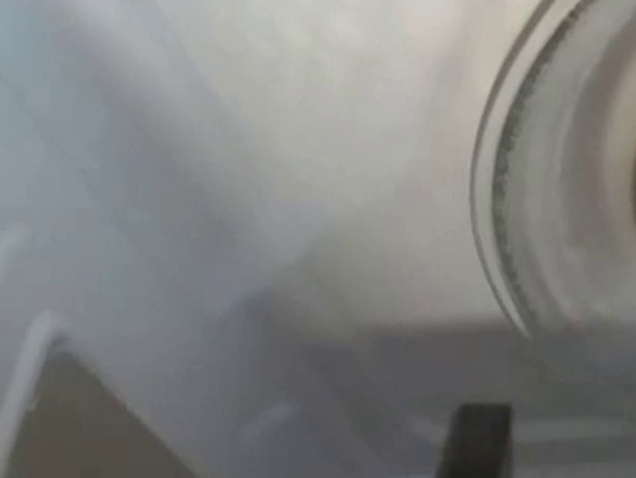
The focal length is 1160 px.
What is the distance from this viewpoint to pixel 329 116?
0.298 m

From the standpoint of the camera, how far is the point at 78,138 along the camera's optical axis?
29.0 centimetres

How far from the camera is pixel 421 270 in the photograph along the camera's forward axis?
33.5cm

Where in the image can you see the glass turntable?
(552, 226)

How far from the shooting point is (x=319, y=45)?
0.282 m

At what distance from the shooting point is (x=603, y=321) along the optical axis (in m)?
0.313

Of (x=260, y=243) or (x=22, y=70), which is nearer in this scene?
(x=22, y=70)

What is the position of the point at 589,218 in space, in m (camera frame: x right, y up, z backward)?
(0.067, 0.006, -0.287)

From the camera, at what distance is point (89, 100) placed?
29.4 cm

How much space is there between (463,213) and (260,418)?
0.088m

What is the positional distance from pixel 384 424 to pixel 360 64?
6.05 inches

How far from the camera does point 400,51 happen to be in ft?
0.911

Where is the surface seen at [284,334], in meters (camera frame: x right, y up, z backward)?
(-0.009, -0.029, -0.357)

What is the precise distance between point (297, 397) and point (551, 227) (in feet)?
0.363

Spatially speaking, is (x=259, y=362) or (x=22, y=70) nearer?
(x=22, y=70)

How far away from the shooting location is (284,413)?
1.175ft

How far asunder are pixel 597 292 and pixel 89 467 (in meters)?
0.133
